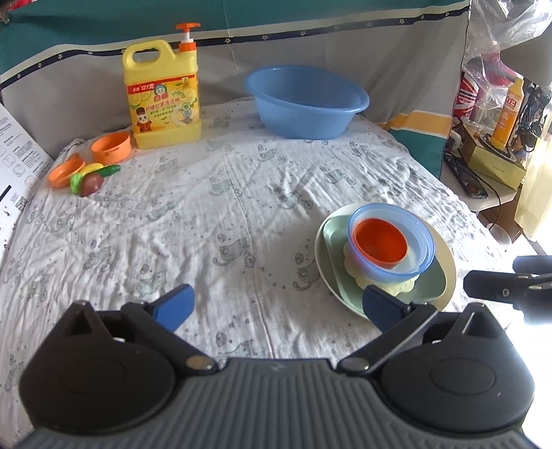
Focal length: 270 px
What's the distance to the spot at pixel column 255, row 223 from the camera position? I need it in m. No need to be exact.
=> Around 0.36 meters
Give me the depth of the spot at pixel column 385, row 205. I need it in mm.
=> Around 306 millimeters
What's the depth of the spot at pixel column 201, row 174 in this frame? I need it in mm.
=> Around 436 millimeters
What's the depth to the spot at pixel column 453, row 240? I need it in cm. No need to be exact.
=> Around 34 centimeters
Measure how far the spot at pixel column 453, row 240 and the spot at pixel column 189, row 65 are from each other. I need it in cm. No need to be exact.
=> Around 55 centimeters
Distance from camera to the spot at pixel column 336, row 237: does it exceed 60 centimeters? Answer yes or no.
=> No
